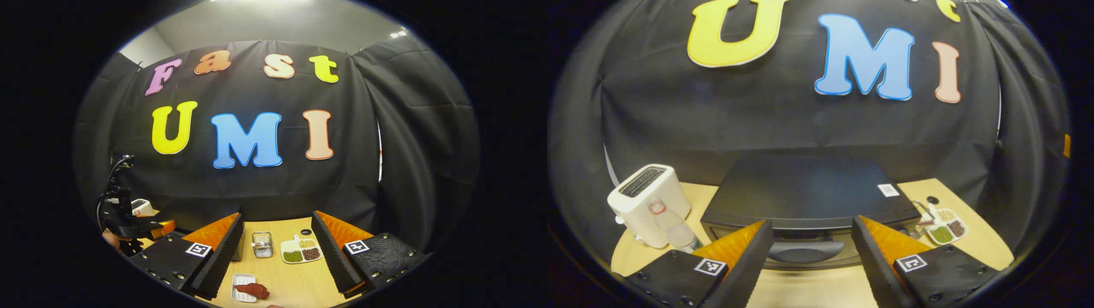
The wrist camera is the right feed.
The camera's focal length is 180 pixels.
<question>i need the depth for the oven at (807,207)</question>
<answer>It's roughly 26.1 centimeters from the lens.</answer>
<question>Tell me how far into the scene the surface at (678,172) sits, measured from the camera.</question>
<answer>I'd say 51.0 centimeters.</answer>
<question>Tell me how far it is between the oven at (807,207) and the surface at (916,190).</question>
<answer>Best guess: 54.4 centimeters.</answer>
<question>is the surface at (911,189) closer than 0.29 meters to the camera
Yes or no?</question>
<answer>no</answer>
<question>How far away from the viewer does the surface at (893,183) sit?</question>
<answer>Looks like 33.6 centimeters.</answer>
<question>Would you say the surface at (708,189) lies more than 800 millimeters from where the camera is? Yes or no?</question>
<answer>no</answer>
